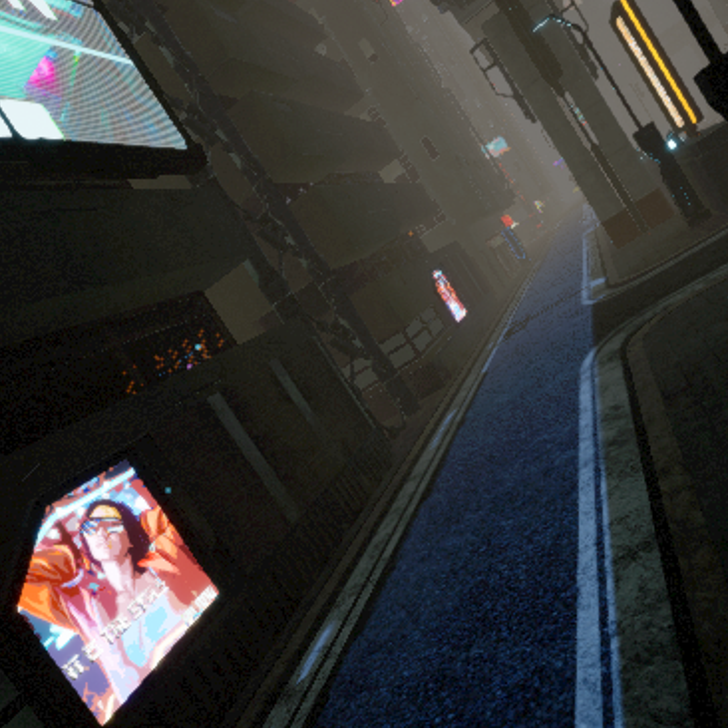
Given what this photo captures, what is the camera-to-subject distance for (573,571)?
5.32 metres

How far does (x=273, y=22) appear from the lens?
23979 millimetres

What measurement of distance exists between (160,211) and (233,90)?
9.88 meters

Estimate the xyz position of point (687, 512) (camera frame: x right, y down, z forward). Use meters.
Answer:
(2.63, 1.19, 5.01)

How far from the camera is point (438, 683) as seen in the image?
5128mm

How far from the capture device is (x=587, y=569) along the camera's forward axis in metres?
5.22

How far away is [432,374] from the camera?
17451 mm

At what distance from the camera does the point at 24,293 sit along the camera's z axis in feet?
25.3

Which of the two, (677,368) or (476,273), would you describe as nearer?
(677,368)

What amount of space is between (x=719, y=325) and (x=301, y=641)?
688 cm

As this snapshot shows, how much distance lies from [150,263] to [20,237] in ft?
6.61

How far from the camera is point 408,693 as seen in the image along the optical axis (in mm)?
5271

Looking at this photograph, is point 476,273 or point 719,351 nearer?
point 719,351

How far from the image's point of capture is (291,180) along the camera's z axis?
1936cm

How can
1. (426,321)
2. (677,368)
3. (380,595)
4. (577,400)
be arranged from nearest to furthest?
(380,595) < (677,368) < (577,400) < (426,321)

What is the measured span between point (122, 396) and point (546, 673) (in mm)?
7597

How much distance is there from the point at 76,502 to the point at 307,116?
1572 centimetres

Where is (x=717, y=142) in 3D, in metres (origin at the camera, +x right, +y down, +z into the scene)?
(8.63, -5.41, 14.75)

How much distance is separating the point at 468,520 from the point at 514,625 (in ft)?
8.71

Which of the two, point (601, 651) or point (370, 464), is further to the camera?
point (370, 464)

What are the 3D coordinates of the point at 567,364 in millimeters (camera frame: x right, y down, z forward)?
(3840, 4, 11633)

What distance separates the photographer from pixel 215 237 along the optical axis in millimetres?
11737

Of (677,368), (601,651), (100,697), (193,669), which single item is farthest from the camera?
(677,368)
